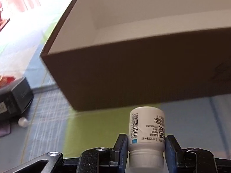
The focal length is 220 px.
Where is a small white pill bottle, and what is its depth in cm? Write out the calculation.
Position in the image: (146, 139)
Edge pixels: (128, 140), (164, 140)
Apparent size = 164 - 128 = 36 px
Physical size: about 2.1 cm
Depth = focal length * physical size / apparent size = 220 * 2.1 / 36 = 12.8 cm
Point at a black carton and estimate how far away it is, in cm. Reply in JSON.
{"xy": [0, 109], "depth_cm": 32.0}
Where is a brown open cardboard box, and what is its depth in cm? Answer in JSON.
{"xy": [176, 49], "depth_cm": 25.3}
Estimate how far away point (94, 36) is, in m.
0.488
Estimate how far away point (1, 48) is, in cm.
57.4
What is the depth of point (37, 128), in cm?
33.9
